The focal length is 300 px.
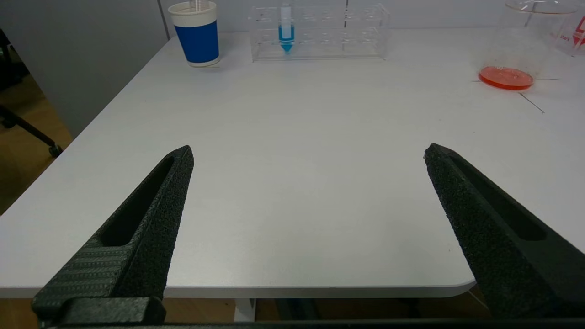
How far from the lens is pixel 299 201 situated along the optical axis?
0.28 m

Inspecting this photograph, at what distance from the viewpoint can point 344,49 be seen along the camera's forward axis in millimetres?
541

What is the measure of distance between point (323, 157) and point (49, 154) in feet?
6.56

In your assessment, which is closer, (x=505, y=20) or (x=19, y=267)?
(x=19, y=267)

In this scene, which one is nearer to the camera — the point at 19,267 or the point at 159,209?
the point at 159,209

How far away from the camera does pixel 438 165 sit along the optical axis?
0.11 m

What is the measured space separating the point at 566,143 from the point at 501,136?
6.5 centimetres

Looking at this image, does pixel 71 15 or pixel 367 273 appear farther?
pixel 71 15

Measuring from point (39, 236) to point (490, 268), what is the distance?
0.33 m

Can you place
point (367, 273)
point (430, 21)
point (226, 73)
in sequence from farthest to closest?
point (430, 21), point (226, 73), point (367, 273)

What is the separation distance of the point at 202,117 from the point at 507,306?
0.38 m

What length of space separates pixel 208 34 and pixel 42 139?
1.75 metres

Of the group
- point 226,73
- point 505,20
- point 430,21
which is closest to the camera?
point 505,20

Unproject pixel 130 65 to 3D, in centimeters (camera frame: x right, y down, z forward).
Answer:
(-43.5, -26.5, 80.2)

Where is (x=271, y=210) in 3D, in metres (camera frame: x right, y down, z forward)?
(-0.016, 0.044, 0.269)

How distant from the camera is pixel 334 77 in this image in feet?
1.55

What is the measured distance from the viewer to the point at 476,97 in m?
0.41

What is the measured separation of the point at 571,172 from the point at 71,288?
0.40 m

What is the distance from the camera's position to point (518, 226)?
81 mm

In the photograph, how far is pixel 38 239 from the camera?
0.26m

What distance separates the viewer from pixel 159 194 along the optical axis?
0.300 feet

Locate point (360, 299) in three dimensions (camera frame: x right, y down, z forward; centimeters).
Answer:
(5.3, 10.2, 21.8)

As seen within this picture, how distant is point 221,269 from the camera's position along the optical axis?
226 mm
